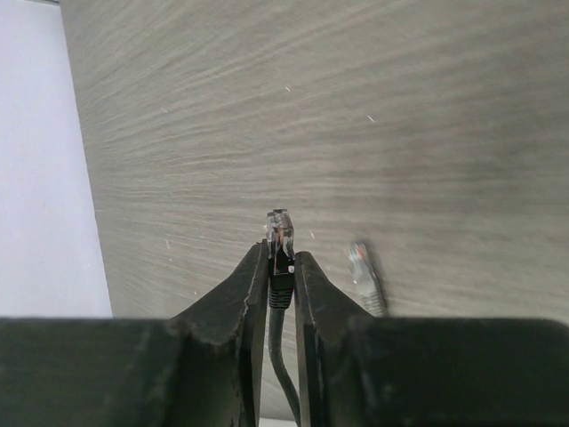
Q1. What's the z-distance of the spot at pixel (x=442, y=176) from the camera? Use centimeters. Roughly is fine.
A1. 19

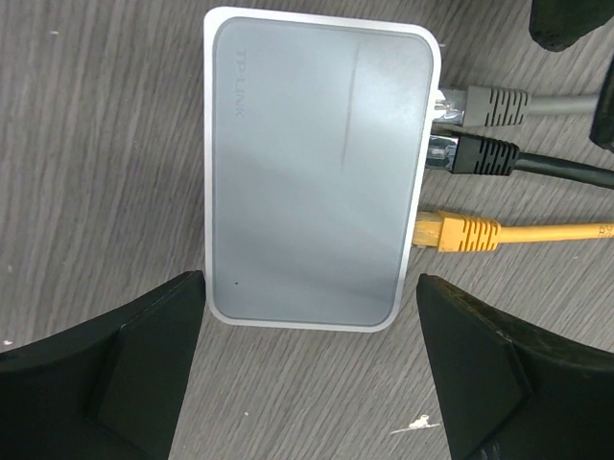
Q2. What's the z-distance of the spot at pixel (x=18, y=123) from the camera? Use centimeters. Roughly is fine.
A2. 15

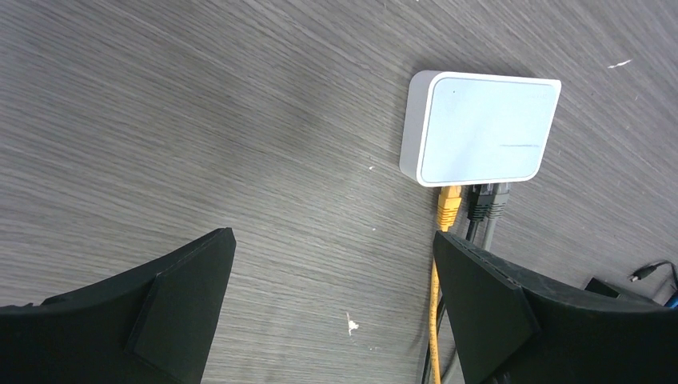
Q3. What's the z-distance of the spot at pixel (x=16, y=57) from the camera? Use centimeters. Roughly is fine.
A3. 15

